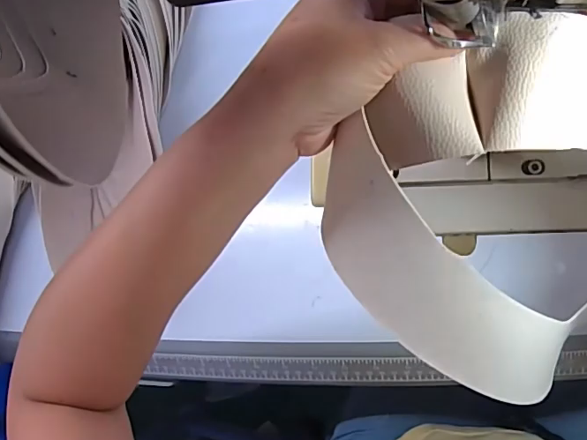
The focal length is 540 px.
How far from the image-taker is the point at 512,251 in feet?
1.28

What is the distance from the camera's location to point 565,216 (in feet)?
1.24

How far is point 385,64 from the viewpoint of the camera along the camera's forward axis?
21.2cm

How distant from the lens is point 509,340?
232 mm

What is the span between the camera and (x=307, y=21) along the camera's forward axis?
0.705 feet

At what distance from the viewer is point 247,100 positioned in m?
0.22

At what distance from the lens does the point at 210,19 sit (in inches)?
20.81

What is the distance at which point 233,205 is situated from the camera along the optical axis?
249 mm
